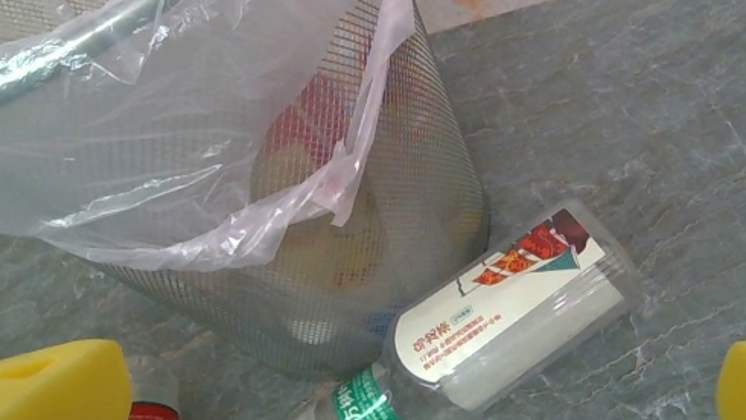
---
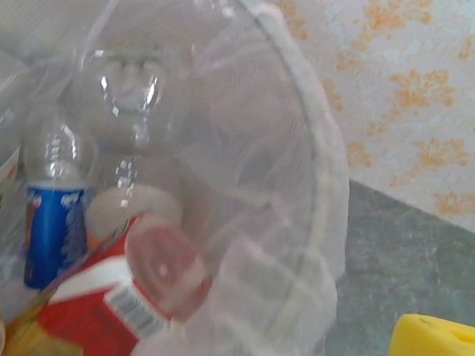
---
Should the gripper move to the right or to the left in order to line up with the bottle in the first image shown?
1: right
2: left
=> 1
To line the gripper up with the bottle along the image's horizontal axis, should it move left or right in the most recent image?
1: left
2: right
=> 1
